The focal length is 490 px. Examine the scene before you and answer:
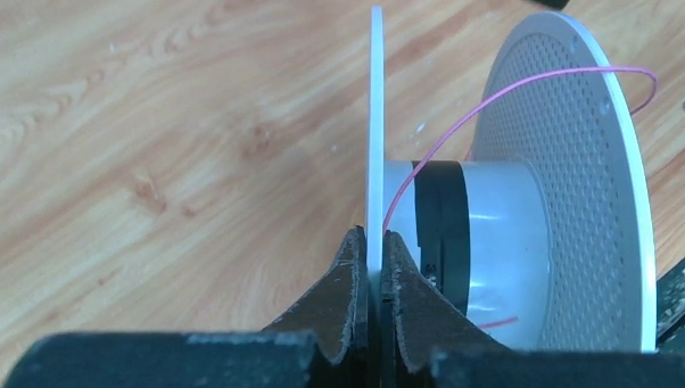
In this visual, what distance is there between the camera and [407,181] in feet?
0.585

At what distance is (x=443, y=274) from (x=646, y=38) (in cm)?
36.6

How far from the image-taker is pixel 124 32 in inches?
15.04

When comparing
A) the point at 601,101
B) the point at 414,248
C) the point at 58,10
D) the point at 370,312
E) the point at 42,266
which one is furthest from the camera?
the point at 58,10

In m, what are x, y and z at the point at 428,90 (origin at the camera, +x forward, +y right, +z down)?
(0.386, 0.069, -0.082)

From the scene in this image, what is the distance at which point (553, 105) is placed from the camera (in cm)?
16.2

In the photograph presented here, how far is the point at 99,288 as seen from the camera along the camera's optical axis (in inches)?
14.09

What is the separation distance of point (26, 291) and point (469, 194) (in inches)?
12.82

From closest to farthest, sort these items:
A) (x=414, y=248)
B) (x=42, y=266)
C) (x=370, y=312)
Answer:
(x=370, y=312)
(x=414, y=248)
(x=42, y=266)

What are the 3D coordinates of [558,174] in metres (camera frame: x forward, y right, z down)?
(0.160, 0.073, -0.006)

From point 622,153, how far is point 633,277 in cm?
3.1

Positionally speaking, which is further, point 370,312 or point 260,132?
point 260,132

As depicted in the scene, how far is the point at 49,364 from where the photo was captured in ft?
0.112

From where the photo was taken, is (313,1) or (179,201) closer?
(179,201)

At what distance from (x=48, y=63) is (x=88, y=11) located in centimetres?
4.8

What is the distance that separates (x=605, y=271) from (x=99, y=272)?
336mm

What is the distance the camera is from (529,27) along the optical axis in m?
0.181

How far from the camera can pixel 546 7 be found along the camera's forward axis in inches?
15.80

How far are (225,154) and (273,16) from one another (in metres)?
0.116

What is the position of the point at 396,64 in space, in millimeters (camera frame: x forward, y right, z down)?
(387, 44, -103)

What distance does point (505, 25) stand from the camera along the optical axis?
0.396m

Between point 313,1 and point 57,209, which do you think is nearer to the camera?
point 57,209

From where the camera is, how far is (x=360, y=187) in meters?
0.374
